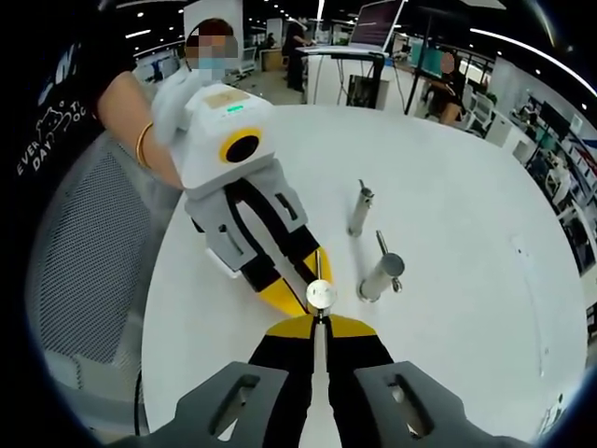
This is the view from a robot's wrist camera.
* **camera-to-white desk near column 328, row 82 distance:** 152 cm
